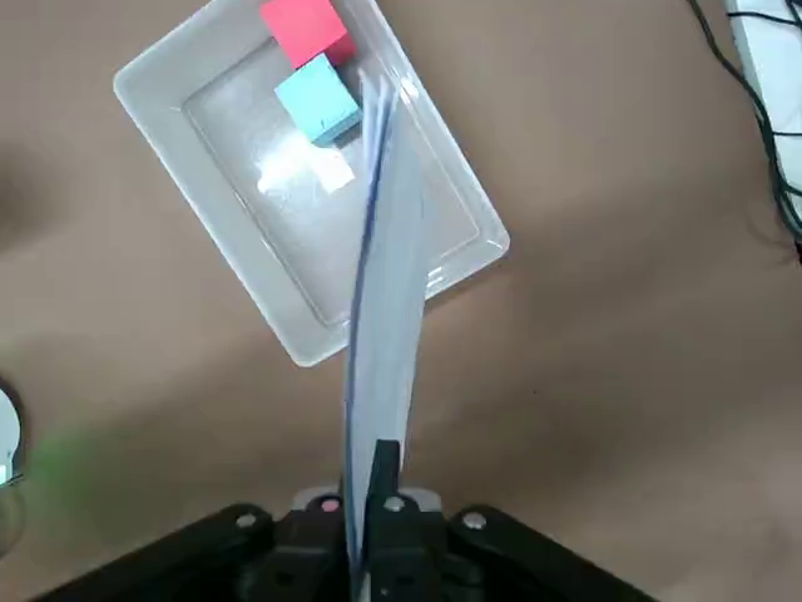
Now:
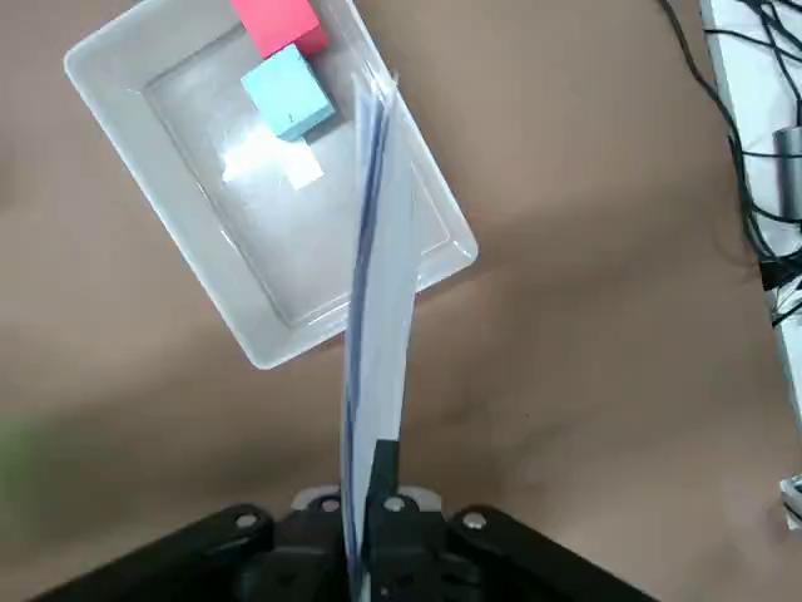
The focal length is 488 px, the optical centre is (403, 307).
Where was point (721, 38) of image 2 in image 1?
[744, 20]
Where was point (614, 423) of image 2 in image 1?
[652, 412]
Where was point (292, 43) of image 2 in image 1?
[322, 52]
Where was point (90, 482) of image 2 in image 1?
[141, 483]
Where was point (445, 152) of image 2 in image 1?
[472, 150]
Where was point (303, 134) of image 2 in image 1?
[335, 139]
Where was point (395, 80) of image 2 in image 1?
[422, 82]
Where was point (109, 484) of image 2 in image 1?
[159, 485]
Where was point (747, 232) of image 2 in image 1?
[782, 213]
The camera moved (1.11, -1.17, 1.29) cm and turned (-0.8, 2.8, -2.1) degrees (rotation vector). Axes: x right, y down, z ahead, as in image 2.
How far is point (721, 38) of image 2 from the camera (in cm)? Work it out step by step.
In image 1: (744, 20)
Lens distortion: small
With the camera's turn undone = (744, 20) rotated by (0.8, -2.8, 2.1) degrees = (722, 32)
Parallax in y = 32 - 38 = -6 px, too small to triangulate
Depth by eye ≈ 49.0 cm
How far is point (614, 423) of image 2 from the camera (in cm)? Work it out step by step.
In image 1: (652, 412)
Lens distortion: small
With the camera's turn undone = (652, 412) rotated by (0.8, -2.8, 2.1) degrees = (618, 411)
Parallax in y = 411 - 423 = -12 px
Pixels from centre = 411 - 307 = 104 px
Depth = (focal length · move down - pixels from centre · move ahead) / parallax = (488 · (-1.17) - 104 · 1.29) / (-12) = (-570.96 - 134.16) / (-12) = -705.12 / (-12) = 58.8 cm
